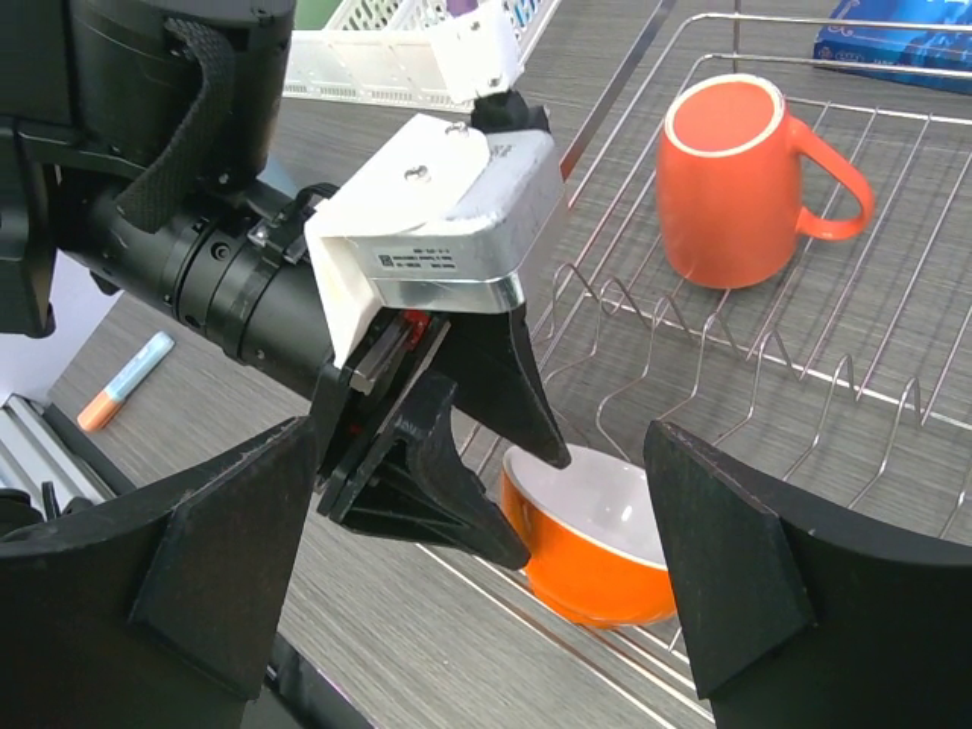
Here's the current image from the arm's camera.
Relative to the gripper's fingertips, which is farther away, the orange handled mug or the orange bowl seen at x=579, y=561? The orange handled mug.
On screen, must the dish rack seen at x=825, y=375 move down or up to reach the orange handled mug? Up.
To get to the orange bowl seen at x=579, y=561, must the dish rack seen at x=825, y=375 move right or left in the picture? Left.
